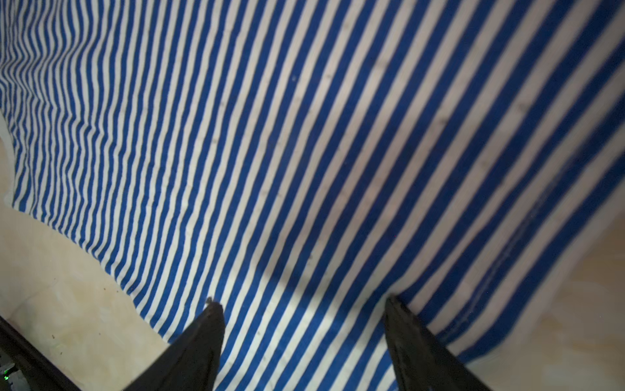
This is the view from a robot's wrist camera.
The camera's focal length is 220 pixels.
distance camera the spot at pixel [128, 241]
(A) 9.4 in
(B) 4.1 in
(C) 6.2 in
C
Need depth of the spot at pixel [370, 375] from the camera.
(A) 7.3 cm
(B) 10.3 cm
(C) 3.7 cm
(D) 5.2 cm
B
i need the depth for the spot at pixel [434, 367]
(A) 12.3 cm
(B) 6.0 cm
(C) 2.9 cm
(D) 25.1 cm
B
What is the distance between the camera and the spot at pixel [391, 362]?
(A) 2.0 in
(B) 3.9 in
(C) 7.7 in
B
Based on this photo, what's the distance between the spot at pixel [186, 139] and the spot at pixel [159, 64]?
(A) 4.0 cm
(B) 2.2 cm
A
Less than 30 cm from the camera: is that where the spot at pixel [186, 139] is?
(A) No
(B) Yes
B
